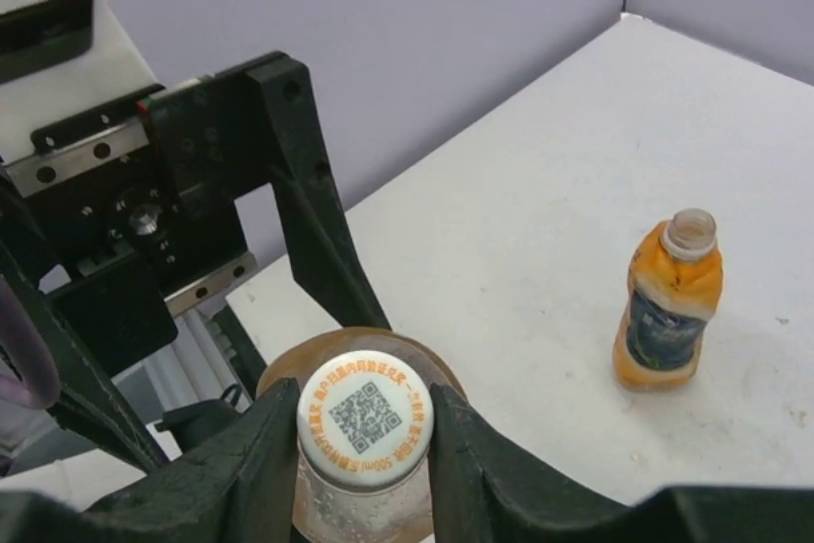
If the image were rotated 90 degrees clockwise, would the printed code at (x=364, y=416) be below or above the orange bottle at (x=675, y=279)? Above.
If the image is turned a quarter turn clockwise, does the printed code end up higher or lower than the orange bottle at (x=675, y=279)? Higher.
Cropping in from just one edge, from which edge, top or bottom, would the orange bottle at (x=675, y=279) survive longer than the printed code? Bottom.
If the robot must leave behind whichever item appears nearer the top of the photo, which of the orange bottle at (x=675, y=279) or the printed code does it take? The printed code.
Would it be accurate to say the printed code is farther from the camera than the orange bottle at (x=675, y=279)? No.
